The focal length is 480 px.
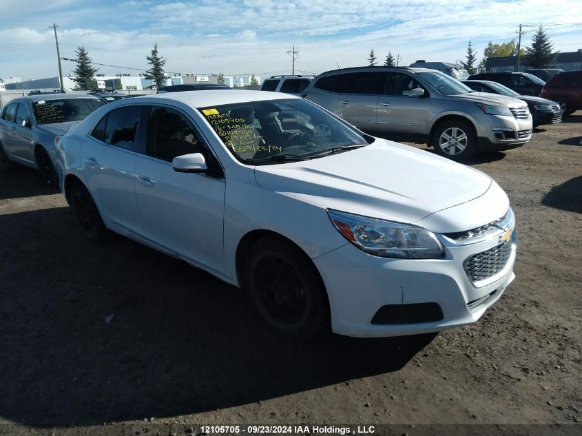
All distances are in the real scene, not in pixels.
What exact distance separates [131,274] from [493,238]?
3.35 metres

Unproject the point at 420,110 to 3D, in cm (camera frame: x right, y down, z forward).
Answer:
(277, -230, 1023)

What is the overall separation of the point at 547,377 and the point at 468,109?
7651 mm

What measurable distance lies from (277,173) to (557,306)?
248cm

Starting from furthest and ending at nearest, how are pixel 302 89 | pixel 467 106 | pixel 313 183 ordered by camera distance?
pixel 302 89, pixel 467 106, pixel 313 183

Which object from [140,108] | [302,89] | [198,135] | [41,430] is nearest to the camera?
[41,430]

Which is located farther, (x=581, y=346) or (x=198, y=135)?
(x=198, y=135)

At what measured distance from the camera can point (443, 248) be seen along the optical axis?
9.34ft

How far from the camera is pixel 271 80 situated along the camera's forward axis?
18.0m

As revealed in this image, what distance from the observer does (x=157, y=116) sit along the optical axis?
14.6ft

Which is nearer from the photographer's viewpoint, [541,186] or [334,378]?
[334,378]

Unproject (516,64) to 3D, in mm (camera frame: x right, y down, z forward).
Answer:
(34479, -23513, 73312)

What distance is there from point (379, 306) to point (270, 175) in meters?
1.20

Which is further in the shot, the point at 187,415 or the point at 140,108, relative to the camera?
the point at 140,108

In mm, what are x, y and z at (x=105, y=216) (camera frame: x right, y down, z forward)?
(-1993, -15, 5152)

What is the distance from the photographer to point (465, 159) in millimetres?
10000

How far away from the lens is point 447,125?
9992 mm

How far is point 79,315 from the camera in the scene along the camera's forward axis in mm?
3982

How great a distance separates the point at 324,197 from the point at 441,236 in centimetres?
77

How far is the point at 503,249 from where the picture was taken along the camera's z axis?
3193mm

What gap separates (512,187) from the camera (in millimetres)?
7652

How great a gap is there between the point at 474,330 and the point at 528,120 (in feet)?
26.1

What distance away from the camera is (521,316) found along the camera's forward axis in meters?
3.69
